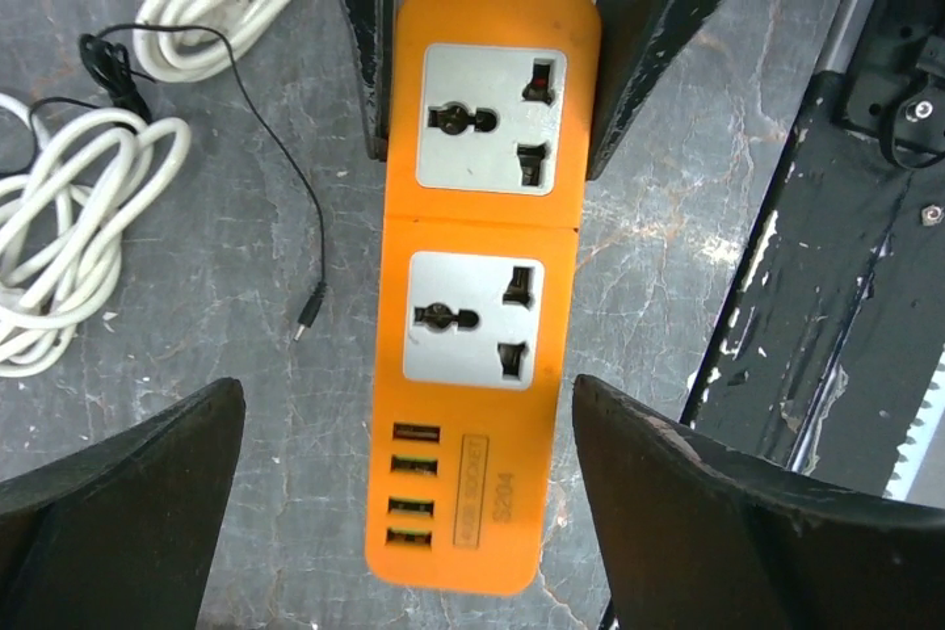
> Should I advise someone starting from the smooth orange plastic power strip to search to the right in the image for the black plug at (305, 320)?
no
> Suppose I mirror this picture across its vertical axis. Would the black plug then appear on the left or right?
right
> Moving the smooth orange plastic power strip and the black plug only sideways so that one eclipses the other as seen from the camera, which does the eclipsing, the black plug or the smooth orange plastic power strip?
the smooth orange plastic power strip
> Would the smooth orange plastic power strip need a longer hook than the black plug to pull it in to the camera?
no
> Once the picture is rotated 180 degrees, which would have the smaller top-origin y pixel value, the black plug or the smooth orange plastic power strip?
the smooth orange plastic power strip
